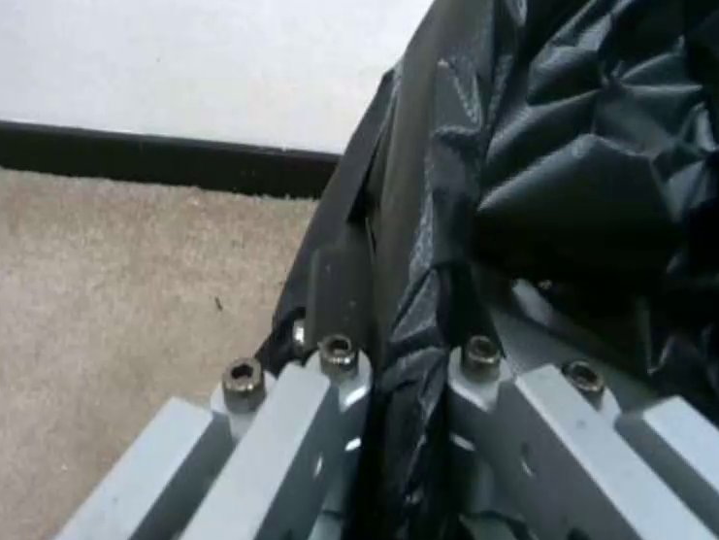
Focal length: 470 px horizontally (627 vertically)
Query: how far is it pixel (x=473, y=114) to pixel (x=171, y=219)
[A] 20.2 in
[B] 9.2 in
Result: A
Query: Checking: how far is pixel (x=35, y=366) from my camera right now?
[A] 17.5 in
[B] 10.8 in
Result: A
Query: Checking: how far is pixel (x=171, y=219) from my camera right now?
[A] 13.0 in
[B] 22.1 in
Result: B
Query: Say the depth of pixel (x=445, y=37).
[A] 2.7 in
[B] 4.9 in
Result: B
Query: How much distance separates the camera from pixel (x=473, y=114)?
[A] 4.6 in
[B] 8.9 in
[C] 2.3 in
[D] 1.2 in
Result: A
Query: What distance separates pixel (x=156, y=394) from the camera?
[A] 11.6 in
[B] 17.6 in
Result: B
